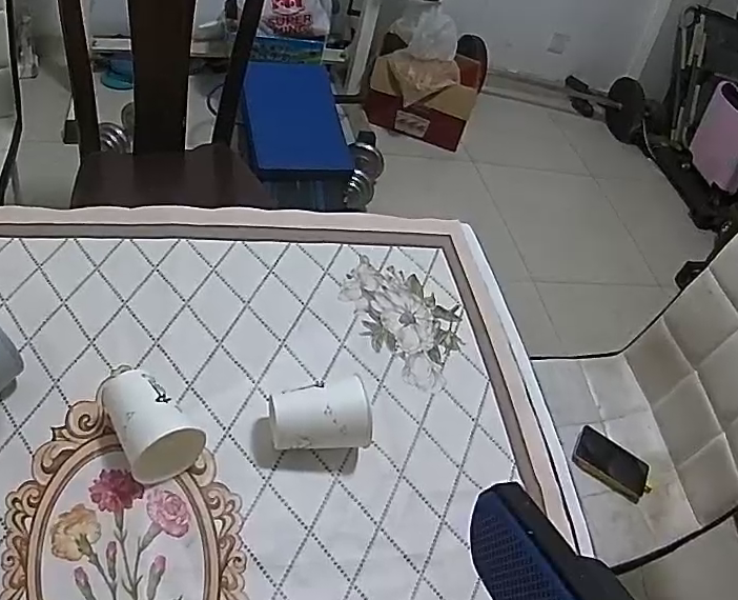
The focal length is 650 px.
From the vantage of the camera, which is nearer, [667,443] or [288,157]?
[667,443]

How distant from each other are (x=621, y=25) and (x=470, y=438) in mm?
2891

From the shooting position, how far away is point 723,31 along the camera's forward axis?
265.7 centimetres

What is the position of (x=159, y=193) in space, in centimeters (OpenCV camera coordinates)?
(-44.4, -23.1, 132.2)

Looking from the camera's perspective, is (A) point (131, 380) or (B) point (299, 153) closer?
(A) point (131, 380)

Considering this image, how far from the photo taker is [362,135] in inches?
89.12

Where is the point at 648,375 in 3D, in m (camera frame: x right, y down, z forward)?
(0.578, 0.147, 1.229)

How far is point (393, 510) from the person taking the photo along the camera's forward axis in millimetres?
617

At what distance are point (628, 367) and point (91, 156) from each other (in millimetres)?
1252

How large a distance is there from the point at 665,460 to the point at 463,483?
704 millimetres

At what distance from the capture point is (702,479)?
1.083m

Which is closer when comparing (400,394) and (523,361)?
(400,394)

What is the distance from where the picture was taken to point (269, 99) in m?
1.906

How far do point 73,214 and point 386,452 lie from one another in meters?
0.481

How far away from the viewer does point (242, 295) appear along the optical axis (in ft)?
2.433

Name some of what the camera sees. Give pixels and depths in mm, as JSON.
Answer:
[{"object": "phone", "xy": [611, 458], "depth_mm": 1114}, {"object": "white padded chair", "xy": [732, 366], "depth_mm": 1060}]

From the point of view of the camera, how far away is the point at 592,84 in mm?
3134

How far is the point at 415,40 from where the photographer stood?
87.69 inches
